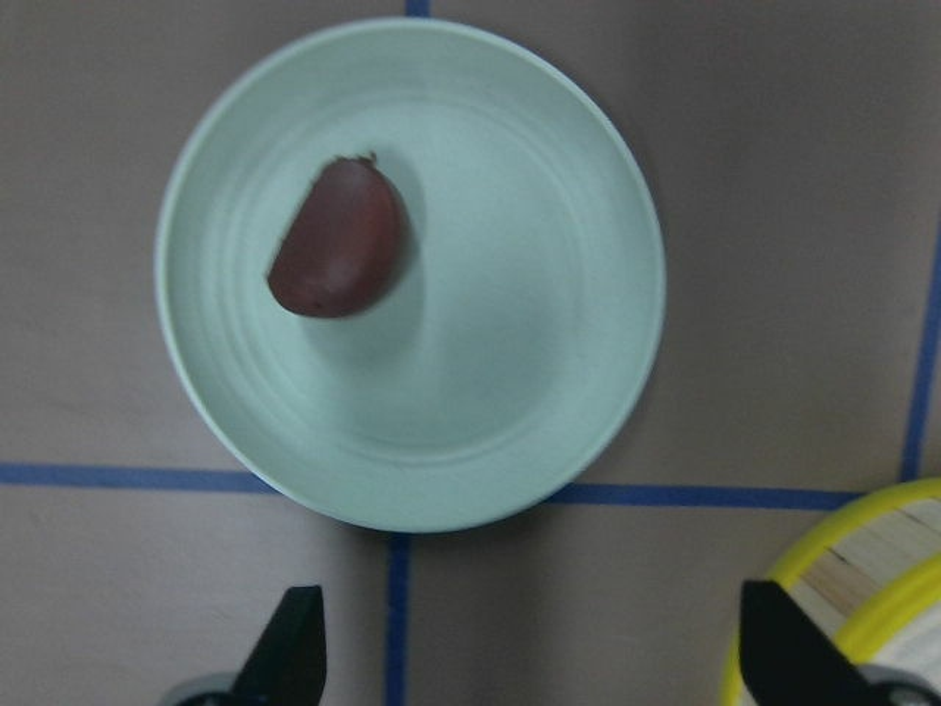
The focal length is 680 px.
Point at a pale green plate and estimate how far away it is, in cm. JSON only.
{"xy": [435, 411], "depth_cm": 30.1}
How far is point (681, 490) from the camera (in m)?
0.32
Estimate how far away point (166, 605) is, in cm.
31.2
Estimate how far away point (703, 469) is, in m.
0.32
